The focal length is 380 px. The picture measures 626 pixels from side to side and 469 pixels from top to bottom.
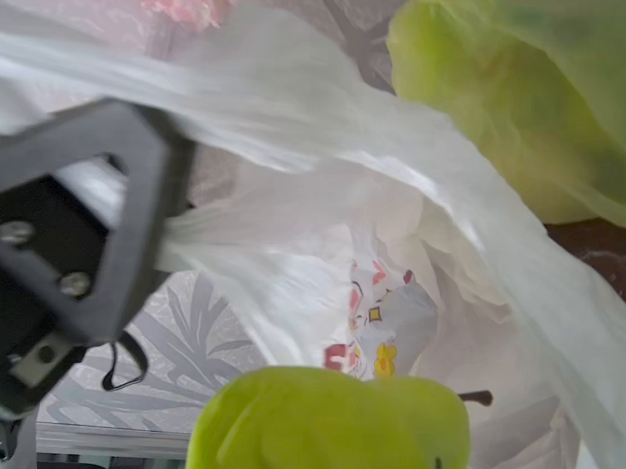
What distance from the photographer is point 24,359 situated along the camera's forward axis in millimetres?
123

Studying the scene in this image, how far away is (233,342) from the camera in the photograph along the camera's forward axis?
0.69 meters

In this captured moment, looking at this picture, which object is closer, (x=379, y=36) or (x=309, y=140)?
(x=309, y=140)

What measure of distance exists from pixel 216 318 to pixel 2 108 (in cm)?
60.0

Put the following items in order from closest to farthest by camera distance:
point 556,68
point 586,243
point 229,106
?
point 229,106 → point 556,68 → point 586,243

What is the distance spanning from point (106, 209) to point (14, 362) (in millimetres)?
57

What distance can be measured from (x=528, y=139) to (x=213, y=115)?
0.25 meters

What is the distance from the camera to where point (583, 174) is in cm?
25.9

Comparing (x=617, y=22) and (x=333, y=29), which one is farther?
(x=333, y=29)

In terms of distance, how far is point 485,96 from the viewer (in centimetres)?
27.3

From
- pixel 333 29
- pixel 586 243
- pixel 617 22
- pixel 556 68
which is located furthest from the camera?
pixel 333 29

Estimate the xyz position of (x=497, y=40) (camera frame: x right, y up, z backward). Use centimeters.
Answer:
(12.2, 11.8, -25.9)

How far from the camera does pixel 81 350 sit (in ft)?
0.46

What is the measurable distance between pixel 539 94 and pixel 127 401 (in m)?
0.75

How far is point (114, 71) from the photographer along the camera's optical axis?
85 millimetres

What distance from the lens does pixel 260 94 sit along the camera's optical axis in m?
0.09

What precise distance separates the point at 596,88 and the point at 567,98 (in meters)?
0.03

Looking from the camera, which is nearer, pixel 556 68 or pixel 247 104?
pixel 247 104

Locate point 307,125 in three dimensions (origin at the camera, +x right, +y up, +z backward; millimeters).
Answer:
(-1, 25, -97)

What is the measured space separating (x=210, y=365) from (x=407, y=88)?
1.916 feet

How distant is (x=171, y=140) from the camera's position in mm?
89

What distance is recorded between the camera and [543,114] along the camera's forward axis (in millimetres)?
266

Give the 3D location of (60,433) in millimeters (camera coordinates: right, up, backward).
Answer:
(-459, -338, -655)
